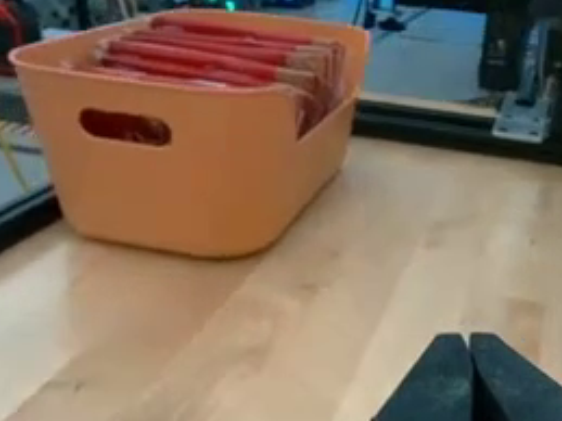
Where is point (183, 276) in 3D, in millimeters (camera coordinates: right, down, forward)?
(-60, 42, 461)

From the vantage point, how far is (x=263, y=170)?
448 millimetres

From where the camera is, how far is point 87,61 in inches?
21.30

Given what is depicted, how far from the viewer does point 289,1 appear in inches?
214.51

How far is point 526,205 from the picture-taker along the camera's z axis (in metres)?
0.57

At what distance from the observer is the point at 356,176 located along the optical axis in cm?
62.6

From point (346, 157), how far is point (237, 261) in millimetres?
231

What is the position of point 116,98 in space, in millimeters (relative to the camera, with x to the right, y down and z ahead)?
(-93, -64, 435)

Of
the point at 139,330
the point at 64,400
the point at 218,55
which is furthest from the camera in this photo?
the point at 218,55

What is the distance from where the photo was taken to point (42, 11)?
4.74 metres

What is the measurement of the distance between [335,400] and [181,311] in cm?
12.0

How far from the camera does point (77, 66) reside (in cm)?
53.3

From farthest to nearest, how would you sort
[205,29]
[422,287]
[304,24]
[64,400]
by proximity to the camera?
[304,24]
[205,29]
[422,287]
[64,400]

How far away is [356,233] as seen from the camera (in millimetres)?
521

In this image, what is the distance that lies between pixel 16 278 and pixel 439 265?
26.7 centimetres

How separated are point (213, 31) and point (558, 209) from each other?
31.3 centimetres

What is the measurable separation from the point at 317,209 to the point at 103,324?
0.20 m

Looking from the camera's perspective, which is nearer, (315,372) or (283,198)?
(315,372)

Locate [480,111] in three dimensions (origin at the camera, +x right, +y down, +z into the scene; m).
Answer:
(0.228, -0.113, 0.786)

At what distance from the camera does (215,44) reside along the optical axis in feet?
1.77

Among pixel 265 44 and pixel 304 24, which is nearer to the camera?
pixel 265 44

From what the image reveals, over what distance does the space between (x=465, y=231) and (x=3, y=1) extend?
4204mm

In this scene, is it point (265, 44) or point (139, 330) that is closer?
point (139, 330)
